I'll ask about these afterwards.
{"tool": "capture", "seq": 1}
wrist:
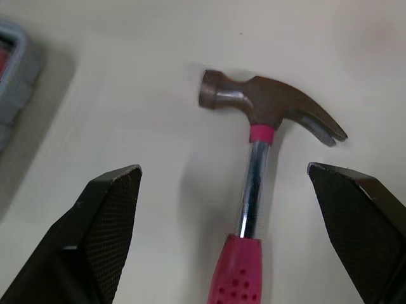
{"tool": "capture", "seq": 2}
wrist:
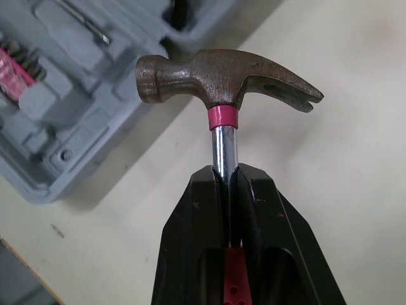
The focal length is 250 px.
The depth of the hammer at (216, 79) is 3.8 inches.
